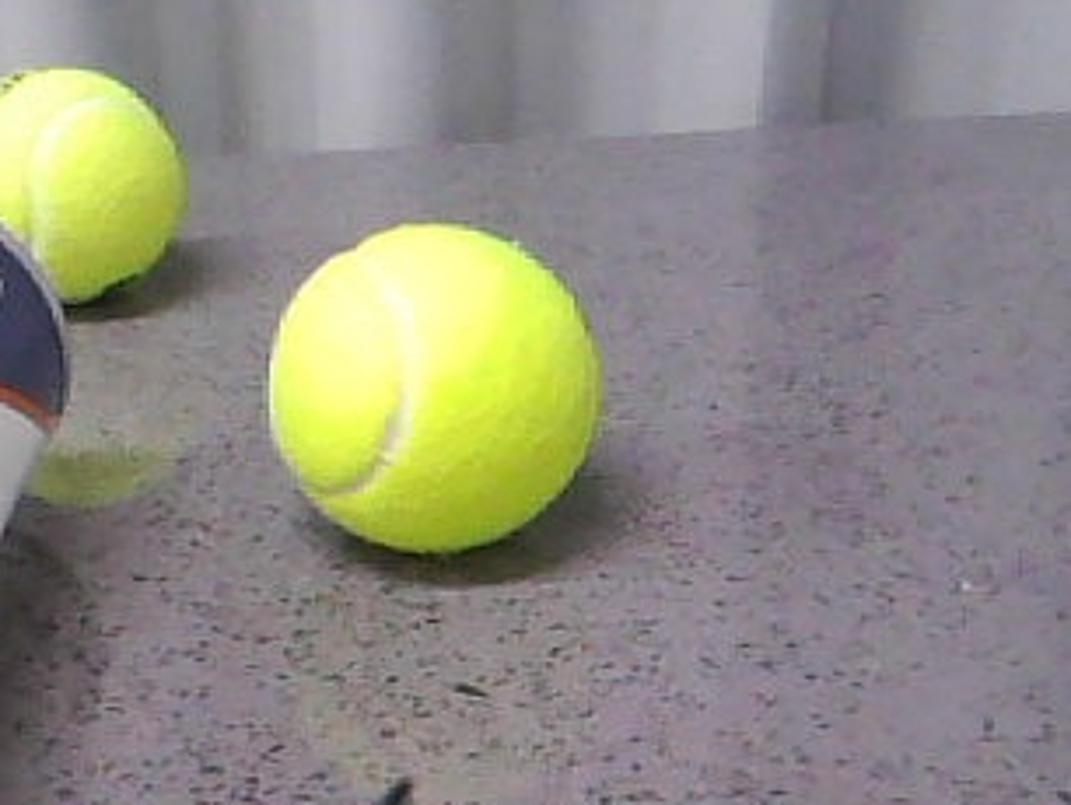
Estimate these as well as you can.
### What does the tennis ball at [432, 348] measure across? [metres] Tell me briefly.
The physical width of the tennis ball at [432, 348] comes out to 0.064 m.

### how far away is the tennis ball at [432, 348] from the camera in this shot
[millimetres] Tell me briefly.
The tennis ball at [432, 348] has a depth from the camera of 315 mm.

